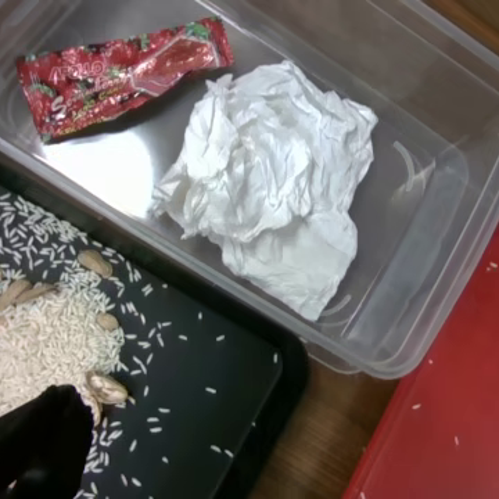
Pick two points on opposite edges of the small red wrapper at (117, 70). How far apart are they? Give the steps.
Actual size ~ 13.4 cm
Opposite edges: (28, 101), (225, 34)
Size in the image = sqrt((225 - 28)**2 + (101 - 34)**2) = 208 px
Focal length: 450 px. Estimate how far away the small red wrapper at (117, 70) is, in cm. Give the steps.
Depth = focal length * actual size / size in the image = 450 * 13.4 / 208 = 29.0 cm
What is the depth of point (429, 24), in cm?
24.7
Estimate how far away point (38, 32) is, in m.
0.299
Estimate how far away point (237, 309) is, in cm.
28.7
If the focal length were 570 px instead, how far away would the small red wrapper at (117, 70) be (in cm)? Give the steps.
Depth = focal length * actual size / size in the image = 570 * 13.4 / 208 = 36.7 cm
